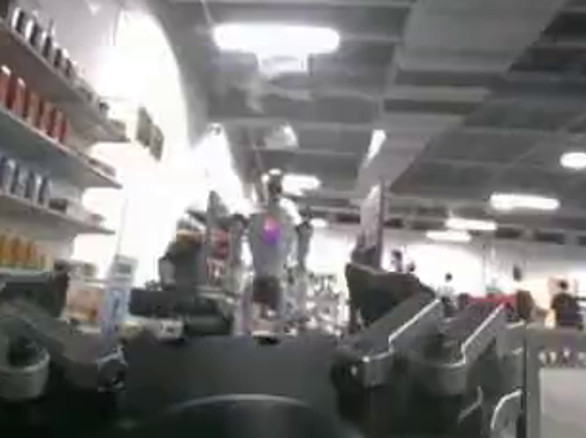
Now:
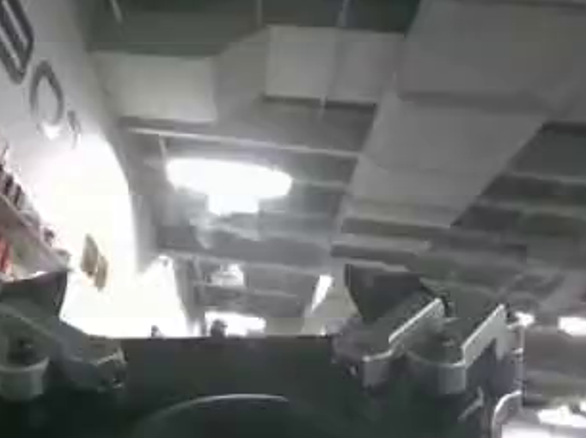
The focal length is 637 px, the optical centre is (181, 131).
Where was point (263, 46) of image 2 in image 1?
out of view
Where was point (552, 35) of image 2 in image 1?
out of view
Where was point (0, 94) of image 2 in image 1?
out of view
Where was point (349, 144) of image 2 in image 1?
out of view
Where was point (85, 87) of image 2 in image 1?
out of view
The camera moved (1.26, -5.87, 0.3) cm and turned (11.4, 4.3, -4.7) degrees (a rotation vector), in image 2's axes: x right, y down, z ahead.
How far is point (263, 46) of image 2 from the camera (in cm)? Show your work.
Match in image 1: out of view, so can't triangulate
Depth ≈ 541.2 cm
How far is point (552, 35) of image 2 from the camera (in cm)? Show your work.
Match in image 1: out of view, so can't triangulate
Depth ≈ 380.5 cm
